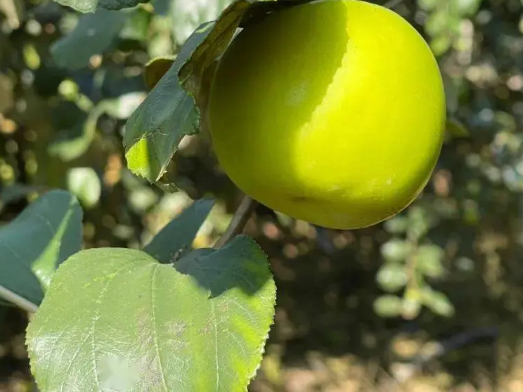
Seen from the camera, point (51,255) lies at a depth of 326 millimeters.
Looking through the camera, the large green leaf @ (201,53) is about 221 millimeters away.
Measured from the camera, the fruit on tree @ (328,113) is 241 millimeters away.
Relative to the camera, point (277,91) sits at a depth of 243 millimeters.
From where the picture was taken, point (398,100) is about 248 millimeters away.
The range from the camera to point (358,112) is 243 millimeters.
